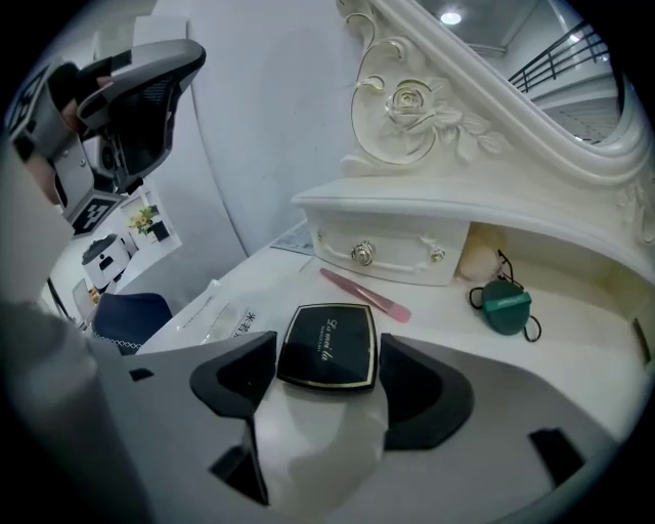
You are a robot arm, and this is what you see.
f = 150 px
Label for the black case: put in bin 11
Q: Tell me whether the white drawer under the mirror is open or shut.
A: The white drawer is shut.
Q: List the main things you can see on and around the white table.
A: There is a black case with gold trim, a flat pink tool, a dark green item with black loops, a white drawer and an ornate mirror.
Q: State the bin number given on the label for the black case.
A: The black case should go in bin 11.
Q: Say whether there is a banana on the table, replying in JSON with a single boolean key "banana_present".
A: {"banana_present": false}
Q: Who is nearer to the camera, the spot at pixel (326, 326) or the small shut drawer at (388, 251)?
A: The spot at pixel (326, 326) is closest.
